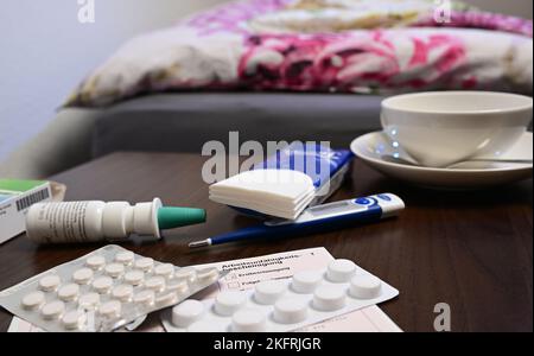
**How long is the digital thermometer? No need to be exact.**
11 cm

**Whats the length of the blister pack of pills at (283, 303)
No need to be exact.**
9 cm

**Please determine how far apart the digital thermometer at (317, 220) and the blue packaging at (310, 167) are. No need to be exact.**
5 cm

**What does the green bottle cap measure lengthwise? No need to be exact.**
2 cm

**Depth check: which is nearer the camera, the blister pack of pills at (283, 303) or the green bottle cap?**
the blister pack of pills

